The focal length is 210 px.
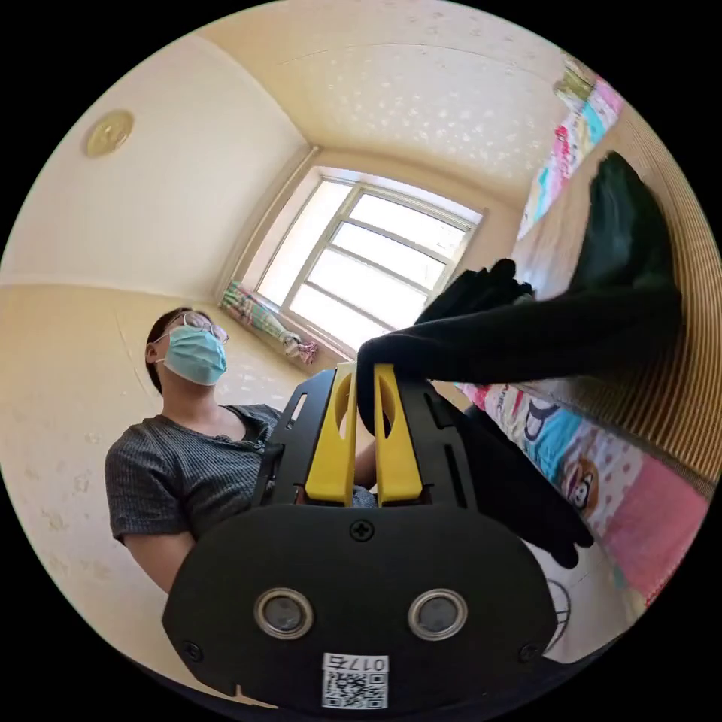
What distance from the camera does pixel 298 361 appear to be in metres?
1.820

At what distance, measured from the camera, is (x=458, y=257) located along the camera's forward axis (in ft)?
4.641

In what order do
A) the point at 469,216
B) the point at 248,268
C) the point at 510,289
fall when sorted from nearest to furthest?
the point at 510,289 < the point at 469,216 < the point at 248,268

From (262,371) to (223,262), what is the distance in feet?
5.047

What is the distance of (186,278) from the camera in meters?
1.641

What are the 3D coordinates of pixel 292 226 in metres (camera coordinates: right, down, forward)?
(-0.796, -1.630, 2.018)

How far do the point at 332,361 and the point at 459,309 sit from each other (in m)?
1.401

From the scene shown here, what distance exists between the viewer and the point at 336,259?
1.894m

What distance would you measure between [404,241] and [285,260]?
51.40 inches

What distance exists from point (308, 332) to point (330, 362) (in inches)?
13.33

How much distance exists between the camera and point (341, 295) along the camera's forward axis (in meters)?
1.894

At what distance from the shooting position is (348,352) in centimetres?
182.5

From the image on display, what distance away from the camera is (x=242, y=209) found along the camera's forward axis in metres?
1.660

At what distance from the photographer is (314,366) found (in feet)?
5.999

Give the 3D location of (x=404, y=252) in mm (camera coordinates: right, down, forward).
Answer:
(385, -1032, 1676)

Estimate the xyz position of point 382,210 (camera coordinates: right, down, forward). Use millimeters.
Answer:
(204, -1542, 1713)

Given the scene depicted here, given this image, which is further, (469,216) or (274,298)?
(274,298)

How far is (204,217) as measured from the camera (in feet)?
4.562

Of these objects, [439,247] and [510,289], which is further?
[439,247]

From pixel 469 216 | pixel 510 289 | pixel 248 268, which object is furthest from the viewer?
pixel 248 268

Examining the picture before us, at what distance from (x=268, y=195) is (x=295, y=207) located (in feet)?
1.177

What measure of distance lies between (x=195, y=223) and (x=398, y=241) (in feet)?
6.484
